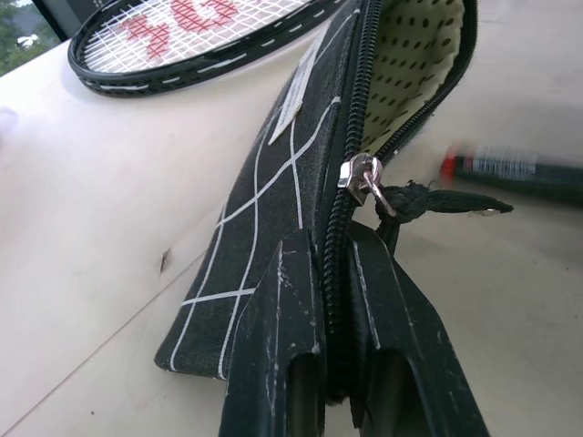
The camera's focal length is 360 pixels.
Order the surface at (189, 74) and the surface at (318, 122) by distance to the camera: which is closest? The surface at (318, 122).
Please report the distance between the lens and the surface at (424, 311). [inches] 2.4 inches.
What's the distance from my viewpoint to the surface at (560, 215)? [inches] 6.0 inches.
I'd like to know how much farther the surface at (142, 411) is than the surface at (367, 78) from where the camera is. [inches] 1.7 inches.
Can you tell how far the surface at (342, 247) is from the camera? [inches] 2.9 inches.
I'm wondering how far the surface at (318, 122) is from the surface at (189, 74). [inches] 8.1 inches.
